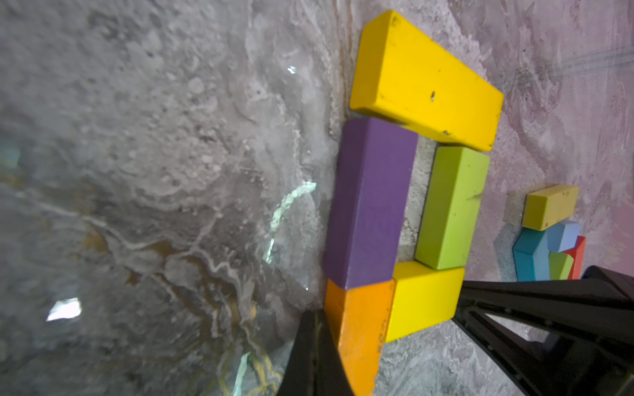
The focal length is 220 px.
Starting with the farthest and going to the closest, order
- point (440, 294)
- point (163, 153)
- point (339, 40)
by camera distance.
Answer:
point (440, 294) > point (339, 40) > point (163, 153)

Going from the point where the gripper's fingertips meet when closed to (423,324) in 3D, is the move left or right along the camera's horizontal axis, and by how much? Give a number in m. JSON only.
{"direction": "right", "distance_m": 0.058}

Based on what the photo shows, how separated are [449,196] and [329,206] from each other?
66 mm

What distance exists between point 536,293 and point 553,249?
0.555 ft

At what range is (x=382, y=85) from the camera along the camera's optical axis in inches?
3.01

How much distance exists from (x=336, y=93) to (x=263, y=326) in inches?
3.52

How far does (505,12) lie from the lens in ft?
0.44

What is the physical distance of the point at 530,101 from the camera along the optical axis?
0.17 metres

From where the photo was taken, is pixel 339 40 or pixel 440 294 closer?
pixel 339 40

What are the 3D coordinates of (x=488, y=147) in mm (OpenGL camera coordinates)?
(95, 24, -121)

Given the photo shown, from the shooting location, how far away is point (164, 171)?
6.2 centimetres

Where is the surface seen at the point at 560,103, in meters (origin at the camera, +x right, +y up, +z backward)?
(0.226, 0.078, -0.203)

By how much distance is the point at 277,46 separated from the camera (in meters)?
0.07

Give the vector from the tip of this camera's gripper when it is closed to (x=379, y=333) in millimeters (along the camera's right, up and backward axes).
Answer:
(30, -9, -6)

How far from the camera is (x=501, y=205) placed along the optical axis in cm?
17.7

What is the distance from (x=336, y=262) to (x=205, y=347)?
0.05 m

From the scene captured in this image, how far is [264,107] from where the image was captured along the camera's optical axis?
0.239 feet

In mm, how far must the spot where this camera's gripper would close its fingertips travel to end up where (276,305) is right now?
19

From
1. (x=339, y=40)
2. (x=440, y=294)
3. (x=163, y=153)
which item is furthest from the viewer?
(x=440, y=294)

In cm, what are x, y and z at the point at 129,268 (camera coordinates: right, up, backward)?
(-5.2, -1.9, -6.2)

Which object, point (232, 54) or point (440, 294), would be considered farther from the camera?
point (440, 294)

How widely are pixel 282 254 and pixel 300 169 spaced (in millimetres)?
31

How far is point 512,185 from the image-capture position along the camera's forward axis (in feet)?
0.59

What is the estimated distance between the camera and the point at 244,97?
0.228 ft

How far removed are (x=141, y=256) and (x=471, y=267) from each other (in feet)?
0.66

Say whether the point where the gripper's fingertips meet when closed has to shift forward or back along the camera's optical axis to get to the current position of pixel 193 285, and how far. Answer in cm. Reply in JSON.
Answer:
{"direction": "back", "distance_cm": 2.4}
